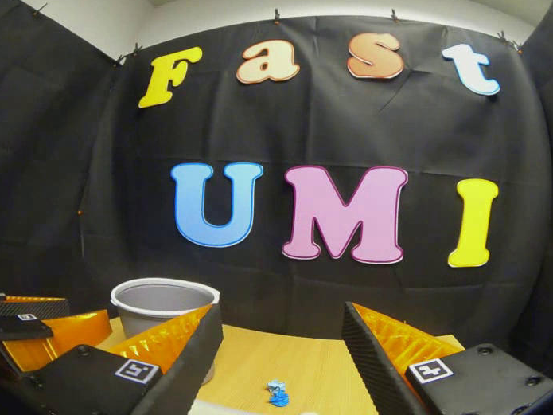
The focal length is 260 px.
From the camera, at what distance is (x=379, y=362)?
0.078 m

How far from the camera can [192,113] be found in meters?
0.892

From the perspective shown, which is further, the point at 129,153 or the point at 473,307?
the point at 129,153

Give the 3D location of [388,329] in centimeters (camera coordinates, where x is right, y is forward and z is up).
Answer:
(5.4, 10.2, -6.7)

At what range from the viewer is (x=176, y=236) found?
87.2 centimetres

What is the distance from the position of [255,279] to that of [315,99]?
69.4cm

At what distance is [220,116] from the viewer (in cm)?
85.5

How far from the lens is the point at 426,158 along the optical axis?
670 millimetres

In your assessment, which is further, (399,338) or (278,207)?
(278,207)

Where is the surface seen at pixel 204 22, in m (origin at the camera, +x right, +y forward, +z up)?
(-0.408, 1.020, 1.162)

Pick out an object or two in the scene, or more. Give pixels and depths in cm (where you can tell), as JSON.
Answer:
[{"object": "blue trash", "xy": [276, 393]}, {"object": "grey garbage bin", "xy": [159, 302], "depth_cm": 51.8}, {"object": "wooden desktop", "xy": [323, 372], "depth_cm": 50.8}]

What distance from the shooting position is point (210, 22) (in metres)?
1.006

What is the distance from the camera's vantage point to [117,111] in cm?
104.3

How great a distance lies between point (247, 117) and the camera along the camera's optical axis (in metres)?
0.832

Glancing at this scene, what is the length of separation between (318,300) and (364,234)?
27.0 centimetres

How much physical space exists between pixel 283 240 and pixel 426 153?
544 millimetres

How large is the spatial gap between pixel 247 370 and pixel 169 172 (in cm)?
79.7

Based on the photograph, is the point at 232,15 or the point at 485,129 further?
the point at 232,15
